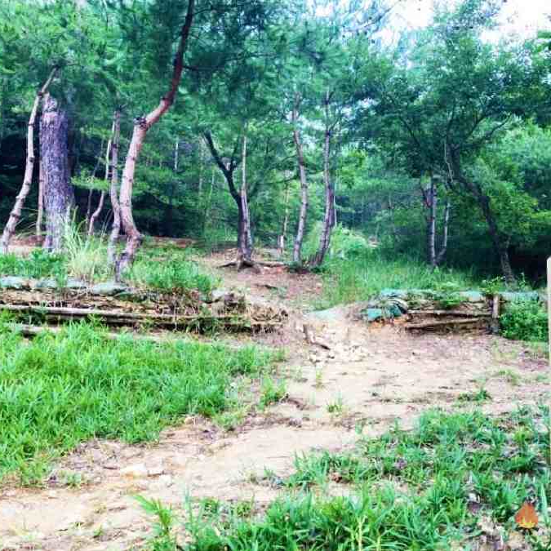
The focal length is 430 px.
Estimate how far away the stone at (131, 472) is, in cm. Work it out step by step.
Opposite edges: (119, 472), (147, 470)
True span ≈ 15.7 cm
Span in the image = sqrt((147 - 119)^2 + (472 - 470)^2) = 28 px
Depth = focal length * true span / span in the image = 430 * 15.7 / 28 = 241.1 cm
